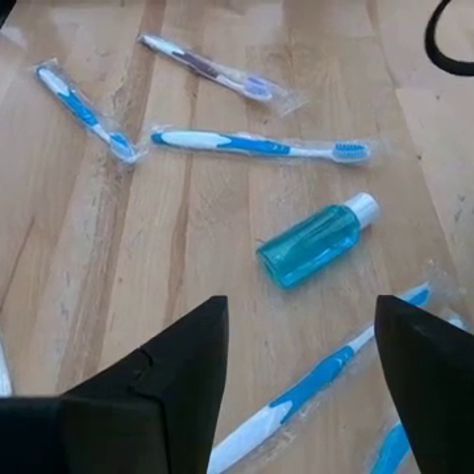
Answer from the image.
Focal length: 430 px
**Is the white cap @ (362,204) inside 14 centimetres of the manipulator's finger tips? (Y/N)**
N.

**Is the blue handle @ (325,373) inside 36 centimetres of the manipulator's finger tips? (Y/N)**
Y.

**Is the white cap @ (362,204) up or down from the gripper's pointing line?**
Down.

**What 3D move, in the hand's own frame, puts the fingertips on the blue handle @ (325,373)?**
2.7 centimetres right, then 10.3 centimetres down, then 10.7 centimetres forward.

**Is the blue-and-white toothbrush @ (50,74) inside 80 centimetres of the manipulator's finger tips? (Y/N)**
Y.

